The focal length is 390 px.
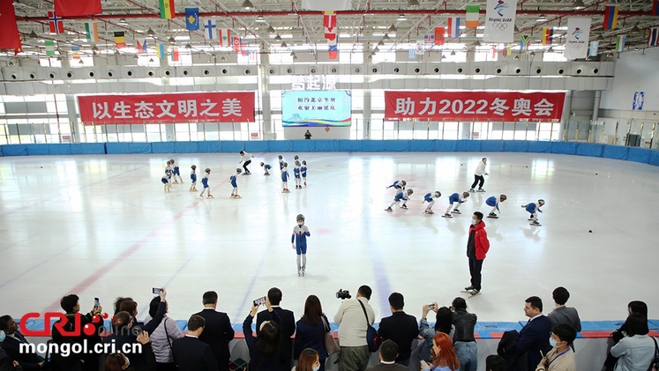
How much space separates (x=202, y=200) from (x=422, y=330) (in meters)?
11.7

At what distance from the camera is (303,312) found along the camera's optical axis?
623 cm

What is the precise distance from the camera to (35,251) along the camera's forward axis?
359 inches

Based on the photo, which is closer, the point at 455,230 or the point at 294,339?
the point at 294,339

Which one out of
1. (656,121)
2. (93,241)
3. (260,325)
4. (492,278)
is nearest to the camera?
(260,325)

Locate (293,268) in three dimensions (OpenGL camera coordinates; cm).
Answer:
(-75, -172, -806)

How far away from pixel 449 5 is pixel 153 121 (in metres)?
23.5

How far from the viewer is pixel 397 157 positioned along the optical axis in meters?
26.4

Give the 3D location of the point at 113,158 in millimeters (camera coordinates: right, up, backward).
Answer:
(-15254, 1930, -27453)

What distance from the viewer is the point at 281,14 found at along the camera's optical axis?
17656 mm

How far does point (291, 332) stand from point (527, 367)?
2.38m

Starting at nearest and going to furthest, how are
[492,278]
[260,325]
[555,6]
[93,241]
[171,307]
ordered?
[260,325], [171,307], [492,278], [93,241], [555,6]

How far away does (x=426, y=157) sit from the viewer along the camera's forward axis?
1043 inches

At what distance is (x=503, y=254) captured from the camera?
29.0ft

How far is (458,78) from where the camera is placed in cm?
3122

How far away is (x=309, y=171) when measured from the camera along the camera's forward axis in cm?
2061

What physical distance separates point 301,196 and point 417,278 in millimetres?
7701

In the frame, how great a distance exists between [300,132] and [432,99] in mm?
11105

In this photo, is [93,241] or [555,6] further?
[555,6]

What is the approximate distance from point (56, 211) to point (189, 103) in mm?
19604

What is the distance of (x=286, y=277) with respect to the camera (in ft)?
25.0

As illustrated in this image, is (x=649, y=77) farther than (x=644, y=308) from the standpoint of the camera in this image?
Yes

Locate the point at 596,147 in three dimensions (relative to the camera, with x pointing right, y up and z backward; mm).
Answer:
(18232, 2587, -26531)
